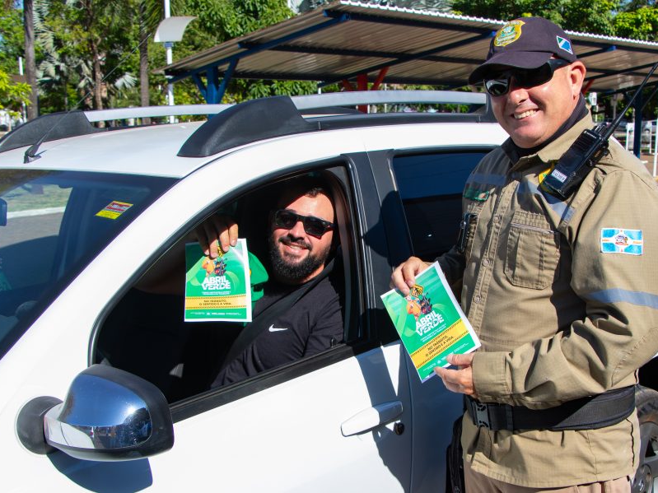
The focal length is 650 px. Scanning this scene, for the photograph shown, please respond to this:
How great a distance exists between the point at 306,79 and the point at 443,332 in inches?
290

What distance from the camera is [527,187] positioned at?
5.60ft

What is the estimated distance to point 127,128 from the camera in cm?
274

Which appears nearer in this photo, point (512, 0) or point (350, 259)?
point (350, 259)

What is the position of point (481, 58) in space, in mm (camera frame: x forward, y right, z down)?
(7818, 1822, -2256)

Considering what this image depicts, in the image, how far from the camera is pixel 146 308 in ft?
7.91

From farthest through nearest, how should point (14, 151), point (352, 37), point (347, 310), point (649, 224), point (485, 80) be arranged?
point (352, 37) → point (14, 151) → point (347, 310) → point (485, 80) → point (649, 224)

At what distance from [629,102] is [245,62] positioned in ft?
22.4

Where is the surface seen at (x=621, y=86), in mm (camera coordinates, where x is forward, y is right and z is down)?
(9827, 4392, -2400)

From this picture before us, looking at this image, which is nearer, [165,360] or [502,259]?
[502,259]

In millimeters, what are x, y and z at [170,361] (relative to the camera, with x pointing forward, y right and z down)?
(2397, -581, 423)

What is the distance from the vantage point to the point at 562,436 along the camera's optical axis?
1.68m

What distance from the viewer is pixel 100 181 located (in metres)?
1.88

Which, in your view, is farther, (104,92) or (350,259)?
(104,92)

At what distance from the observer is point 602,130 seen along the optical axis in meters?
1.63

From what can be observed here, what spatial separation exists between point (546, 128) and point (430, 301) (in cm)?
55

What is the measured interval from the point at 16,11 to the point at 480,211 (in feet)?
86.9

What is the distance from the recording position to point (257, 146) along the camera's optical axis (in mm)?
1895

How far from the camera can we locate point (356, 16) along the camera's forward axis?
19.7ft

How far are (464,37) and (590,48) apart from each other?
1386 millimetres

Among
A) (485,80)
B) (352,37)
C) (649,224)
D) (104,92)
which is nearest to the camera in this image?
(649,224)

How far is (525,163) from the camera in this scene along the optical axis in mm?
1748

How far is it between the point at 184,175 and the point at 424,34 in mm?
5677
